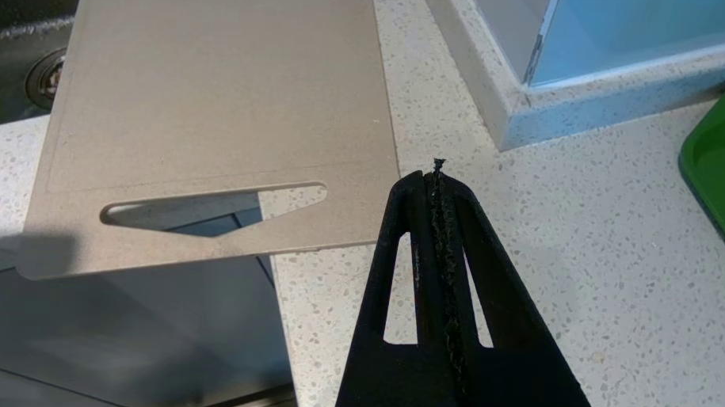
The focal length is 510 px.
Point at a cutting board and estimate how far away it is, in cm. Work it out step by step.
Location: (223, 93)
Opposite edges: (54, 101), (382, 67)
Span in the image = sqrt((382 - 54)^2 + (101 - 67)^2) = 330 px
Real span: about 26.0 cm
Depth = focal length * real span / span in the image = 510 * 26.0 / 330 = 40.2 cm
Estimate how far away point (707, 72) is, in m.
0.359
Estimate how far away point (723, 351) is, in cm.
30.5
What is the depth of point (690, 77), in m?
0.359
